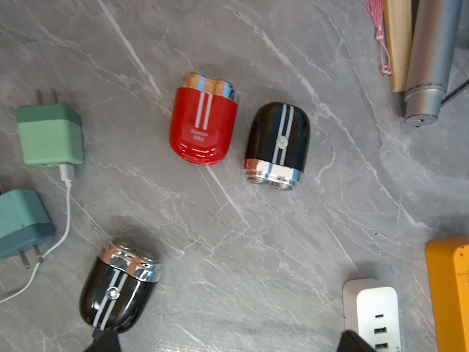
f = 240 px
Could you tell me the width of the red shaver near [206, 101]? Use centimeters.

5.4

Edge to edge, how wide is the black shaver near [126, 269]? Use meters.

0.052

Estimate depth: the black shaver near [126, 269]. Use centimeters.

19.9

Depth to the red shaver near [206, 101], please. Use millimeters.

203

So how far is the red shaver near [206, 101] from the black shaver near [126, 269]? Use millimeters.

148

